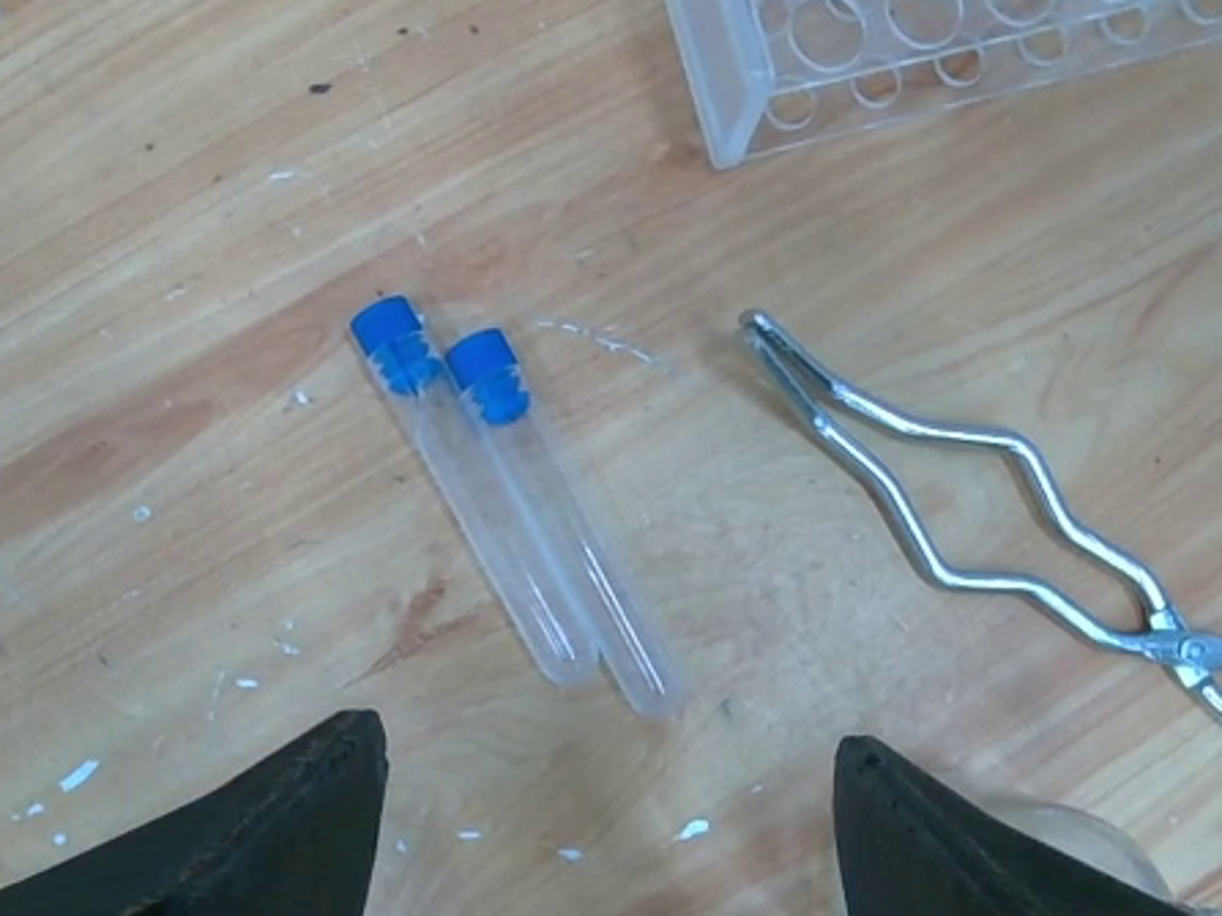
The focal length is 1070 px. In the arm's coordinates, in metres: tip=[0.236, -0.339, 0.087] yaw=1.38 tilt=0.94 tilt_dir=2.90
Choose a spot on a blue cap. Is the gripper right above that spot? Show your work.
Blue cap: at (487, 365)
Going straight down, the gripper lands at: (583, 731)
Error right in the image ≈ -0.021 m
Error up in the image ≈ 0.072 m
Image right, in the arm's axes = (cos(yaw), sin(yaw)) = (cos(1.38), sin(1.38)) = (0.190, 0.982)
Image up, in the arm's axes = (-sin(yaw), cos(yaw)) = (-0.982, 0.190)
Move = error right · image right + error up · image up = -0.021 · (0.190, 0.982) + 0.072 · (-0.982, 0.190) = (-0.075, -0.007) m
Goal = tip + move = (0.236, -0.339) + (-0.075, -0.007) = (0.161, -0.346) m
Distance to move = √((-0.075)² + (-0.007)²) = 0.075 m
Lined up (within 0.02 m)? 0.075 ≥ 0.02, so no
